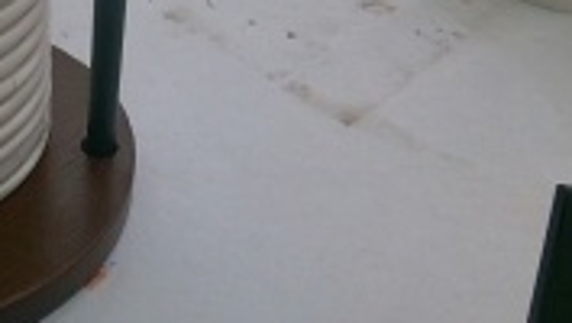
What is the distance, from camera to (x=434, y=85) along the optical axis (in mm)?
234

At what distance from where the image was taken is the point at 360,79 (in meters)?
0.228

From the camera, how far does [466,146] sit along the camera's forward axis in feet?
0.699

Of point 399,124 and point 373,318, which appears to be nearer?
point 373,318

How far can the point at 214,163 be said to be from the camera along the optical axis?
183 mm

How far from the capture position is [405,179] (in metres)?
0.196

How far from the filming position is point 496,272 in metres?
0.178

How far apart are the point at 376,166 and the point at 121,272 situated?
0.079 meters

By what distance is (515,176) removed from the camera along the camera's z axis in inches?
8.18

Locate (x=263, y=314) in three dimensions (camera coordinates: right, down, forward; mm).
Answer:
(-5, 33, 150)

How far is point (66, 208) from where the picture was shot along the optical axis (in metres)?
0.144

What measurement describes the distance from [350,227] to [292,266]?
21 millimetres

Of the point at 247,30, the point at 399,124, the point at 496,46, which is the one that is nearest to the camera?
the point at 399,124

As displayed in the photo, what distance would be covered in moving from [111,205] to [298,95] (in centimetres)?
8.2

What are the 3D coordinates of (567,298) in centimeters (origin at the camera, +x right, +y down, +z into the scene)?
(3.2, 1.6, 9.0)

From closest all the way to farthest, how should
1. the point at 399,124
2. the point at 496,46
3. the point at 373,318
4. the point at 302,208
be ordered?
the point at 373,318, the point at 302,208, the point at 399,124, the point at 496,46

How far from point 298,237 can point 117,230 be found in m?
0.044

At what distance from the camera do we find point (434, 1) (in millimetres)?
278

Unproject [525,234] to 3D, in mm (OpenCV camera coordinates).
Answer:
(58, 19, 190)

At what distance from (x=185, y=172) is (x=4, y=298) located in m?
0.065

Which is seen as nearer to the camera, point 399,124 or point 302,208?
point 302,208

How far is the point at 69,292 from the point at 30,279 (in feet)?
0.038

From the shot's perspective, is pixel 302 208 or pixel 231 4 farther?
pixel 231 4
